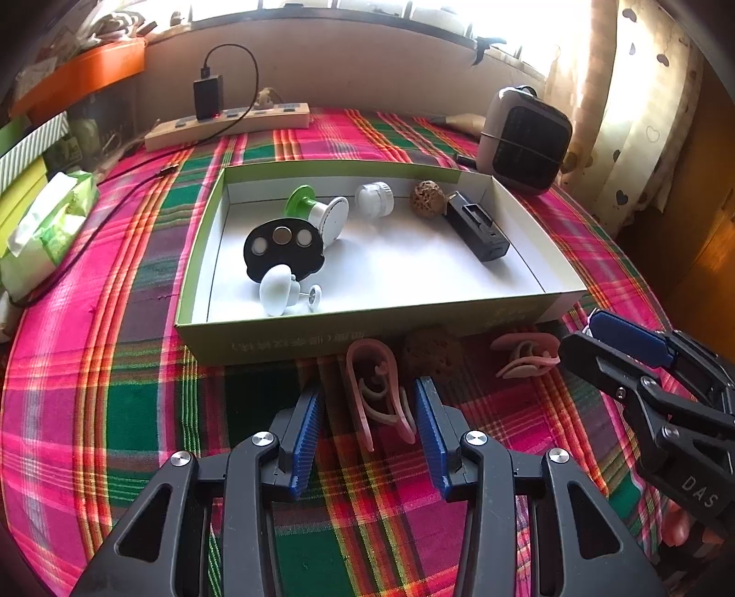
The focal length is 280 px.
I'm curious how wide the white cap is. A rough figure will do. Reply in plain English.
Maybe 1 in.
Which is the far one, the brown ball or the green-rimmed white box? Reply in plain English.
The brown ball is further.
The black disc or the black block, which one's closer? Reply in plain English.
It's the black disc.
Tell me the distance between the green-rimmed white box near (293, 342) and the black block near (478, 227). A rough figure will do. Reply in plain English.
The distance is about 6 in.
